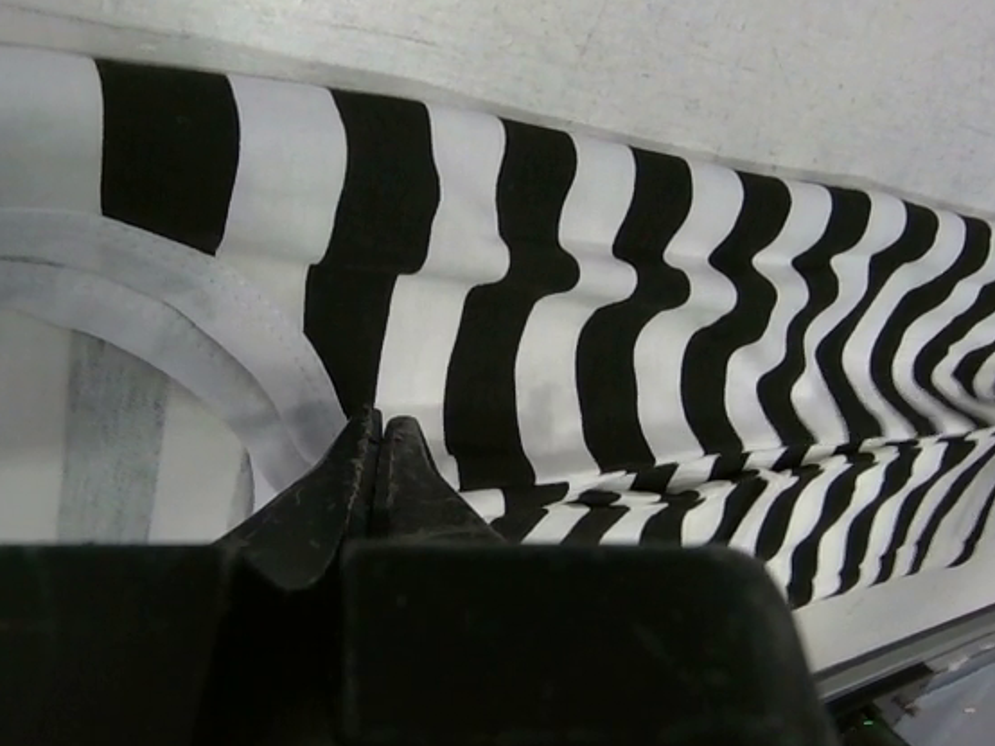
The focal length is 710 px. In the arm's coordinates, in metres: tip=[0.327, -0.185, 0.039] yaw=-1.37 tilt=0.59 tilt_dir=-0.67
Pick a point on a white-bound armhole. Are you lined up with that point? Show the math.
White-bound armhole: pixel (121, 301)
Where the gripper would land: (345, 378)
Offset right in the picture: about -0.045 m
Offset up in the picture: about 0.031 m
Picture right, in the arm's axes = (cos(yaw), sin(yaw)) = (cos(-1.37), sin(-1.37)) = (0.199, -0.980)
Picture up, in the arm's axes = (-sin(yaw), cos(yaw)) = (0.980, 0.199)
Move = offset right * picture right + offset up * picture up = -0.045 * (0.199, -0.980) + 0.031 * (0.980, 0.199) = (0.021, 0.050) m
Target = tip + move = (0.327, -0.185) + (0.021, 0.050) = (0.348, -0.135) m
Distance to move = sqrt(0.021^2 + 0.050^2) = 0.054 m
Lined up (within 0.02 m)? 0.054 >= 0.02, so no
